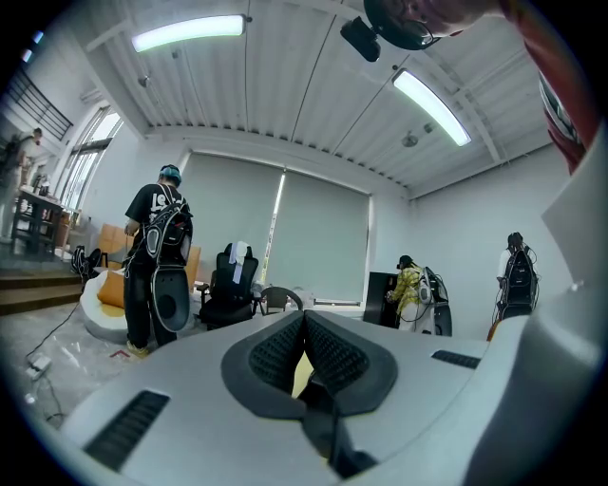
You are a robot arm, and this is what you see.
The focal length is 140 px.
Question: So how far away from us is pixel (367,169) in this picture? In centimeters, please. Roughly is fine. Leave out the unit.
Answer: 269

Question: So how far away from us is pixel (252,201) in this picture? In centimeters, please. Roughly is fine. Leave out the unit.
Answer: 233

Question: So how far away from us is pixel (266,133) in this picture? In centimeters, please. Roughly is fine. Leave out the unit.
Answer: 213

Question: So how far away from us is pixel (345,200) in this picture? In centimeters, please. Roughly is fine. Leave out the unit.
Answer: 281

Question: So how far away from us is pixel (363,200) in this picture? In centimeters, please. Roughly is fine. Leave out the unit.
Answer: 294

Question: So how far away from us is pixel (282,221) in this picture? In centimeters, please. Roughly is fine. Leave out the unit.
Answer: 243

